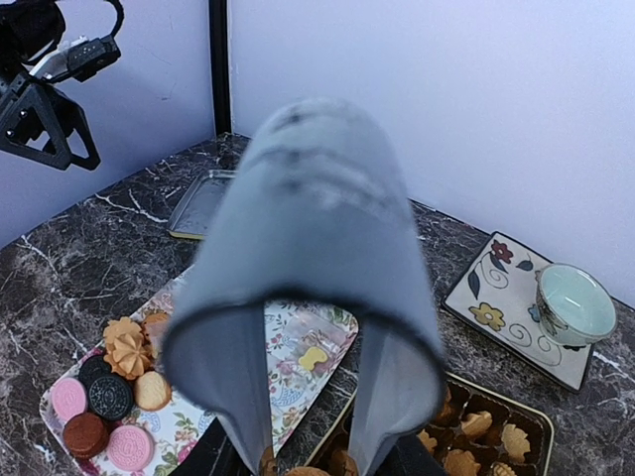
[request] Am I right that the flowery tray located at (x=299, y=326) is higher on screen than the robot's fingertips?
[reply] Yes
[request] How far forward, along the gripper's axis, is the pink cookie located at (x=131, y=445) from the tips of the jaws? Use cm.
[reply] Approximately 6.8 centimetres
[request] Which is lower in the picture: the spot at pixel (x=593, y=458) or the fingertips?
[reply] The spot at pixel (x=593, y=458)
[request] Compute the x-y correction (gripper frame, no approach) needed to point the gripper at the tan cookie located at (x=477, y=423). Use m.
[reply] Right 0.142 metres; down 0.154 metres
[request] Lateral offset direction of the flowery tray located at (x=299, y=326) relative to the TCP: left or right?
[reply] Left
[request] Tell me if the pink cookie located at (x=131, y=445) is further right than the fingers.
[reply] No
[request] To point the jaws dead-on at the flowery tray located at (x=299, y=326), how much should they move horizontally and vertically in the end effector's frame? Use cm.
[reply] Left 1.1 centimetres; down 14.9 centimetres
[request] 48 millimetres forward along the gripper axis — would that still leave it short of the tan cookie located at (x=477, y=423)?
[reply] Yes
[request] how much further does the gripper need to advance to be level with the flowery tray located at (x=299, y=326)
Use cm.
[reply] Approximately 21.7 centimetres
